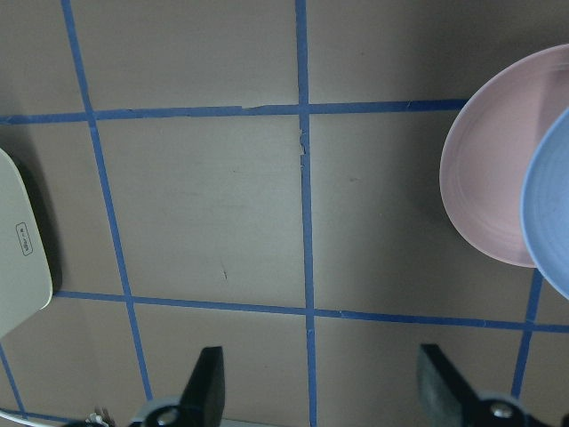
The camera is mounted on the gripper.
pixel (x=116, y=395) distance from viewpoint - 0.619 meters
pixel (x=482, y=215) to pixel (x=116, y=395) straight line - 0.565 meters
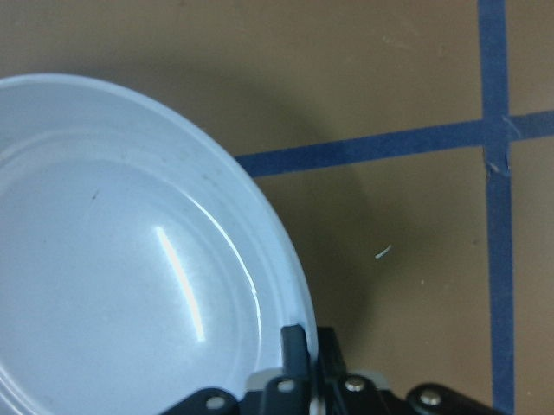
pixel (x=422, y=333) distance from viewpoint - 0.178 meters
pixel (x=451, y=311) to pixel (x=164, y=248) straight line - 0.127 meters
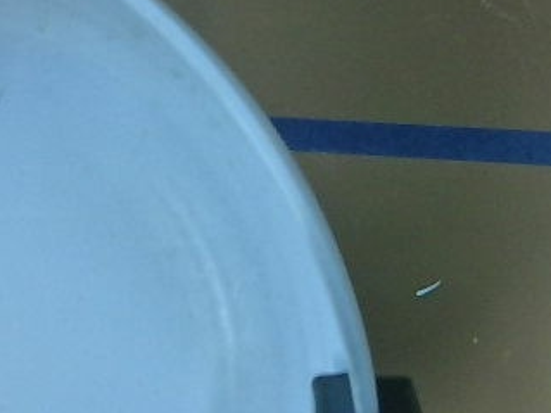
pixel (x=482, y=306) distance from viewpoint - 0.239 meters
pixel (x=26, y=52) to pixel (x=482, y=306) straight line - 0.146 meters
